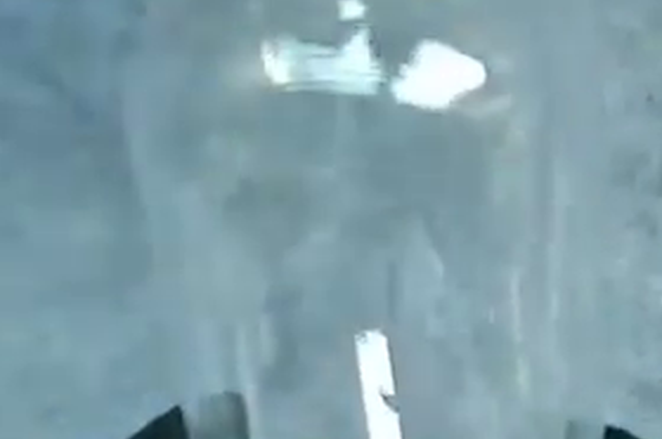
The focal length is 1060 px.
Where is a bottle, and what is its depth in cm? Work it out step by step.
Position in the image: (355, 88)
Endpoints: (154, 245), (584, 239)
Size in the image = sqrt((584 - 154)**2 + (245 - 239)**2) = 430 px
Actual size ~ 6.1 cm
Depth = focal length * actual size / size in the image = 1060 * 6.1 / 430 = 15.0 cm
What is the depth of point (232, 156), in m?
0.144
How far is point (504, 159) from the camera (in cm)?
14.4
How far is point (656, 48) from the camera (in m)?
0.145
